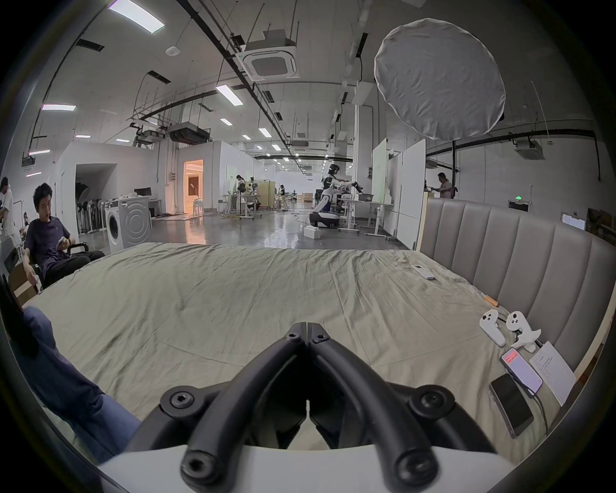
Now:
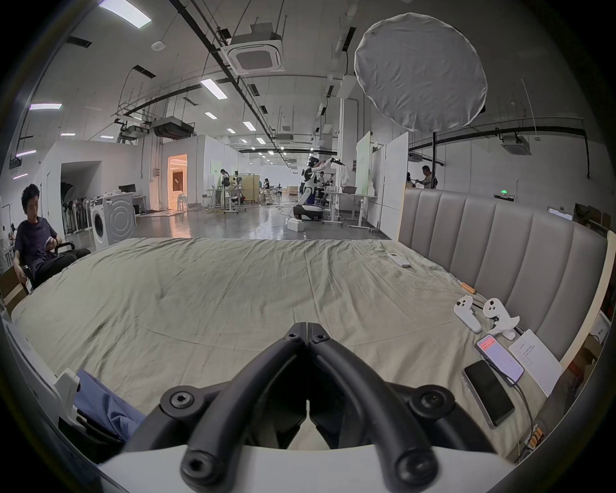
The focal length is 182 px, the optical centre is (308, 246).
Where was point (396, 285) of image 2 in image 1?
[423, 298]
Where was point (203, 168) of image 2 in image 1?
[219, 173]
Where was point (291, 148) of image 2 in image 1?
[306, 155]
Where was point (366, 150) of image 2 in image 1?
[382, 157]
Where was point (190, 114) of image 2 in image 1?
[205, 120]
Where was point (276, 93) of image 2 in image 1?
[291, 99]
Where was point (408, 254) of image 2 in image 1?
[431, 266]
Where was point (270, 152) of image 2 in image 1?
[286, 159]
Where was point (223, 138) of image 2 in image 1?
[238, 144]
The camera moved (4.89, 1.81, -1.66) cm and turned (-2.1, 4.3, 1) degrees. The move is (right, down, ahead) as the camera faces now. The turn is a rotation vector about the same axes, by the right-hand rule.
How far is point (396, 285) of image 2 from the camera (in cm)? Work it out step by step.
Same point in image 1: (423, 298)
Lens distortion: too large to triangulate
Depth ≈ 56.4 cm
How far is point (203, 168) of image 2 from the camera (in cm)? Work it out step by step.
Same point in image 1: (219, 173)
Lens distortion: too large to triangulate
Depth ≈ 574.7 cm
